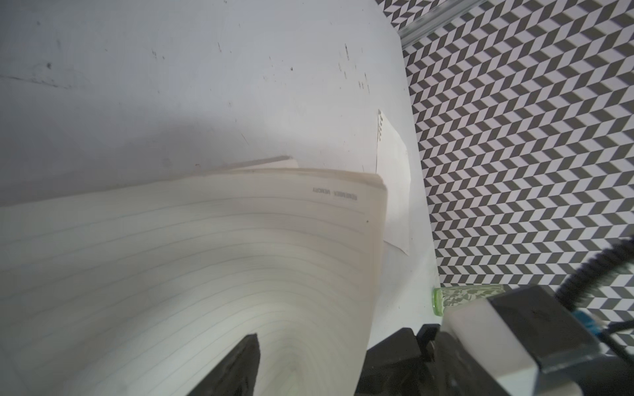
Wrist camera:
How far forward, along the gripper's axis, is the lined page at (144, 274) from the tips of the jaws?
0.019 m
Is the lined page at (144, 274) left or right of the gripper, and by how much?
left 0.090 m
